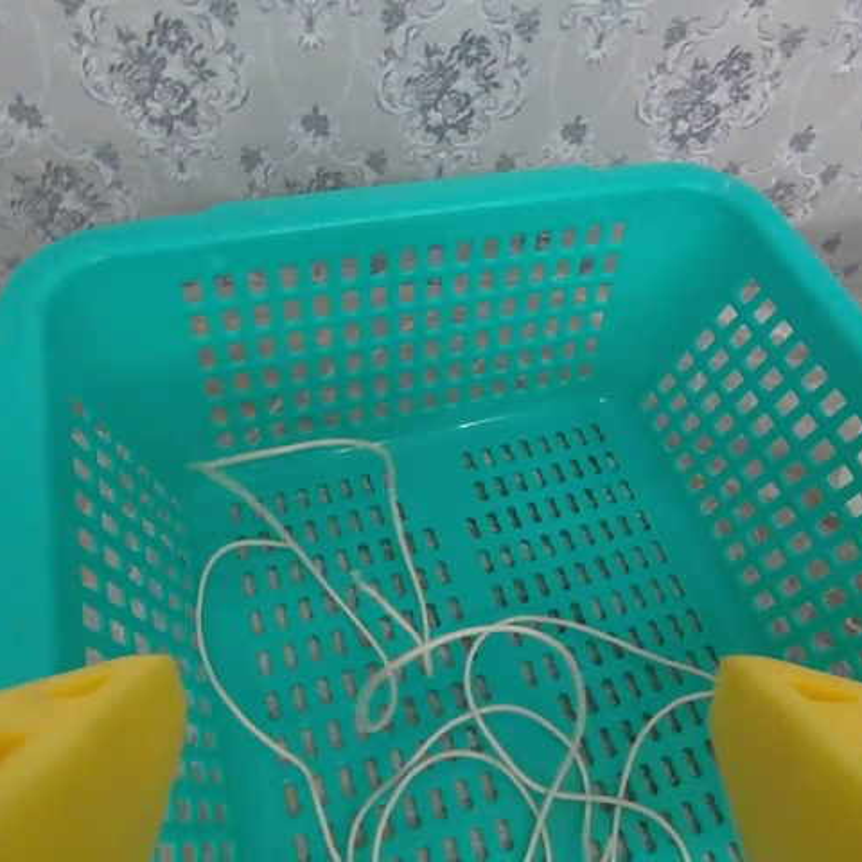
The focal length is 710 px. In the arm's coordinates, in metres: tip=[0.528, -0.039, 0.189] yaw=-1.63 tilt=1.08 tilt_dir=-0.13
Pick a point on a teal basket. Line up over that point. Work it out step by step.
Teal basket: pixel (652, 430)
Spot straight below the gripper: (386, 839)
Gap right in the picture ≈ 0.105 m
Gap up in the picture ≈ 0.150 m
Picture right, in the arm's axes = (cos(yaw), sin(yaw)) = (cos(-1.63), sin(-1.63)) = (-0.059, -0.998)
Picture up, in the arm's axes = (-sin(yaw), cos(yaw)) = (0.998, -0.059)
Move = gap right × picture right + gap up × picture up = 0.105 × (-0.059, -0.998) + 0.150 × (0.998, -0.059) = (0.144, -0.114) m
Target = tip + move = (0.528, -0.039) + (0.144, -0.114) = (0.672, -0.153) m
Distance to move = √(0.144² + (-0.114)²) = 0.184 m
Already lined up (within 0.02 m)? 0.184 ≥ 0.02, so no
